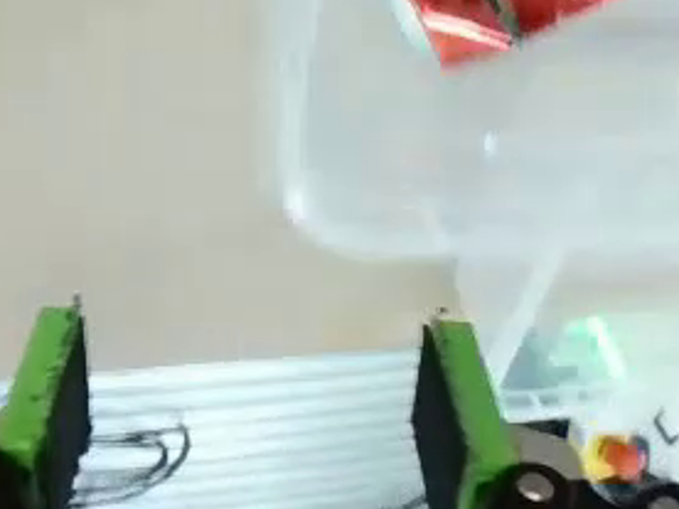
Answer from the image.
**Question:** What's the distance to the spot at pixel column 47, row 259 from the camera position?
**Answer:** About 46.7 centimeters from the camera.

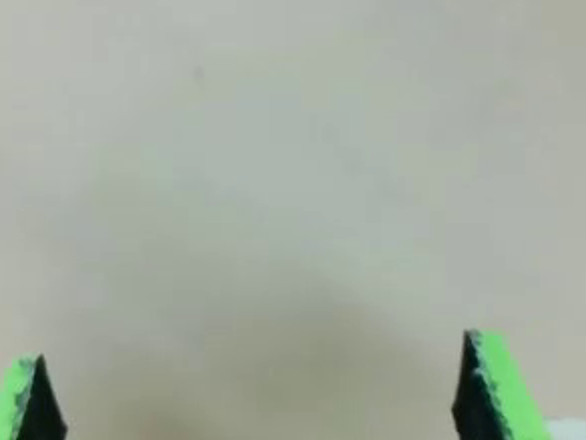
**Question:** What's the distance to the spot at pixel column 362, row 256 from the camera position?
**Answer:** About 26.0 centimeters from the camera.

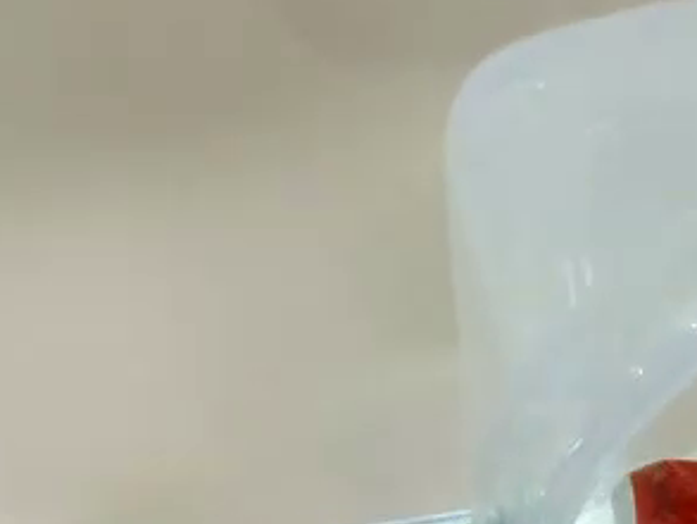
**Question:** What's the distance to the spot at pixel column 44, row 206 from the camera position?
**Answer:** About 32.2 centimeters from the camera.

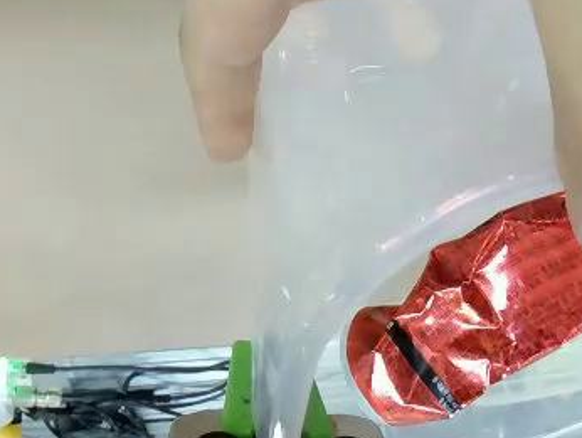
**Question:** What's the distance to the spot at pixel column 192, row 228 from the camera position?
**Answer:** About 38.0 centimeters from the camera.

